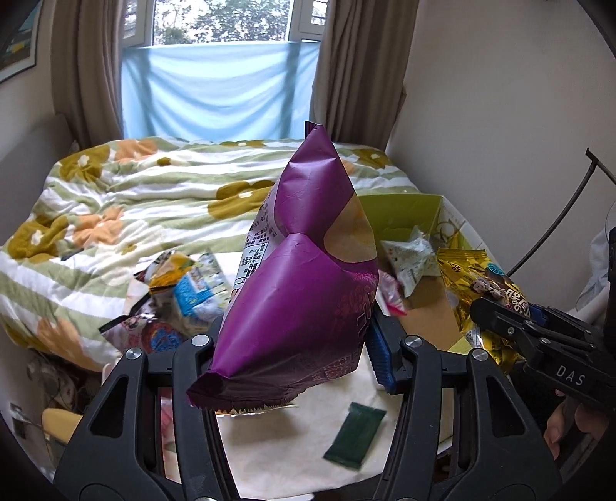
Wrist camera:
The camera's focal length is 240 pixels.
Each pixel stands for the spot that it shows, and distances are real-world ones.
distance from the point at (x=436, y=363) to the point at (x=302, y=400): 28.2 cm
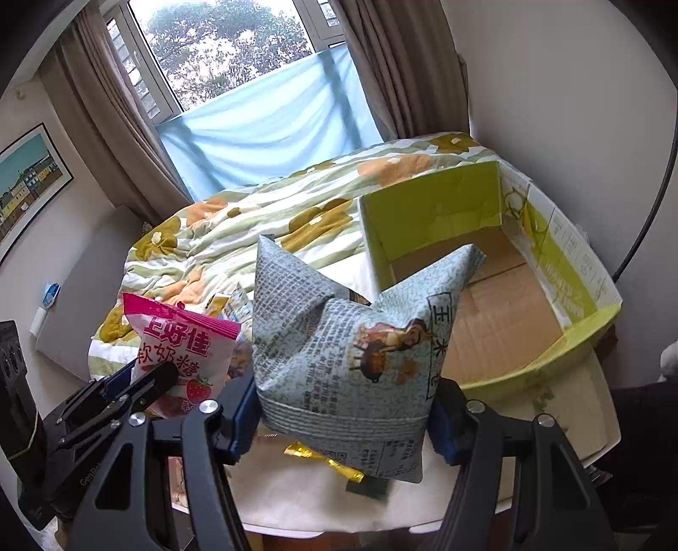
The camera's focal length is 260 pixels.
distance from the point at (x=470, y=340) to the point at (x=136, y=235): 175.8 cm
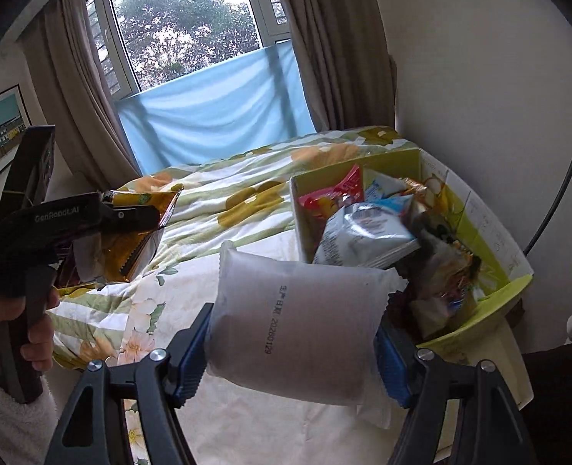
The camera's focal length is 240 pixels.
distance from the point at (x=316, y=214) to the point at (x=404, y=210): 16.5 cm
